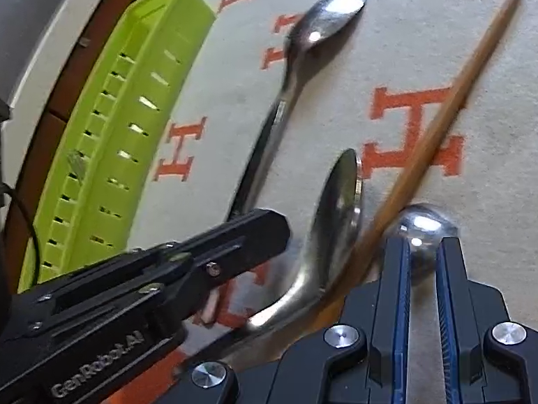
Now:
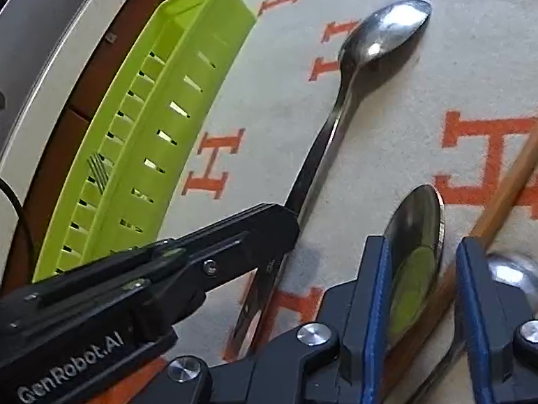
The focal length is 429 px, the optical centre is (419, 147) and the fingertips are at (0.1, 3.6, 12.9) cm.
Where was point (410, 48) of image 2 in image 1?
[347, 34]
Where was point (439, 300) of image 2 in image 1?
[366, 250]
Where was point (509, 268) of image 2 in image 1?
[426, 218]
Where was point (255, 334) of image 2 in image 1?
[219, 299]
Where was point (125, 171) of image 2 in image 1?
[101, 163]
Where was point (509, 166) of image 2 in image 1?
[425, 131]
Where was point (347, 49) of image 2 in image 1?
[292, 39]
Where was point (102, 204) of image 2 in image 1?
[82, 196]
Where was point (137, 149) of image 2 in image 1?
[112, 142]
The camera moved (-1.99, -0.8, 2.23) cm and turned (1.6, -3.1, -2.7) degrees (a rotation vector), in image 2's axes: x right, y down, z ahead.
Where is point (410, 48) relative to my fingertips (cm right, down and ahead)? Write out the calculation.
Same point in image 1: (347, 34)
Lens distortion: too large to triangulate
Estimated depth: about 20.5 cm
Right of the camera = (x - centre x) * depth / focal length = (410 - 419) * 20.5 / 429 = -0.4 cm
Down from the camera = (y - centre y) * depth / focal length = (48 - 147) * 20.5 / 429 = -4.7 cm
Offset = (right, down, depth) - fingertips = (-0.4, -4.7, 20.5) - (0.1, 3.6, 12.9) = (-0.5, -8.3, 7.6) cm
Would the fingertips close on that exact spot? no
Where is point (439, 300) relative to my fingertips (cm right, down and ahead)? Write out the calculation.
Same point in image 1: (366, 250)
Lens distortion: small
With the camera's turn undone = (366, 250) rotated by (-1.6, 3.1, 2.7) degrees = (384, 260)
Parallax in x = 384 - 439 = -55 px
Pixels from centre = 384 - 419 = -35 px
Depth = (focal length * move right - pixels from centre * move ahead) / parallax = (429 * (-1.99) - (-35) * 2.23) / (-55) = (-853.71 - (-78.05)) / (-55) = -775.66 / (-55) = 14.1 cm
Right of the camera: about 0.7 cm
Down from the camera: about 5.3 cm
Offset = (right, down, depth) - fingertips = (0.7, 5.3, 14.1) - (0.1, 3.6, 12.9) = (0.6, 1.7, 1.2) cm
Would the fingertips close on that exact spot? no
